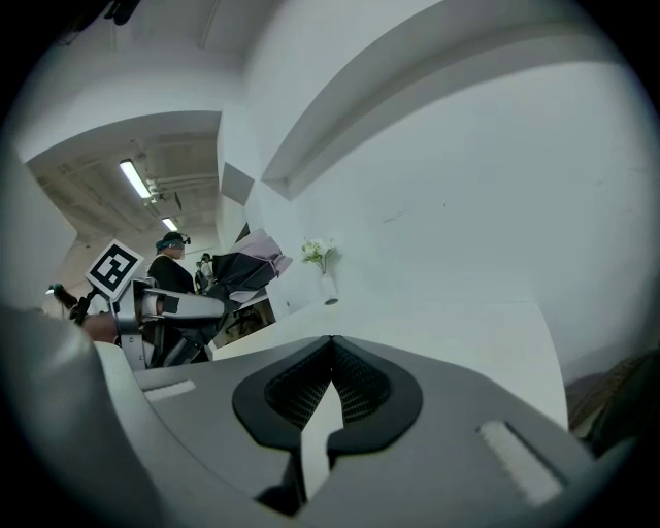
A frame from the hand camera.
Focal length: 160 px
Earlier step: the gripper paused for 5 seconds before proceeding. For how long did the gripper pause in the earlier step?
5 seconds
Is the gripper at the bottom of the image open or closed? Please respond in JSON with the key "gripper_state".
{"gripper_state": "closed"}
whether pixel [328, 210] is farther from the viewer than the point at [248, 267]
Yes.
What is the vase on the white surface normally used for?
Holding flowers
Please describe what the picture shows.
A wide-angle view from a gripper shows a white surface with a small vase of flowers against a white wall, while a person, another gripper device with a square black-and-white marker, and dark and pale purple material are visible to the left.
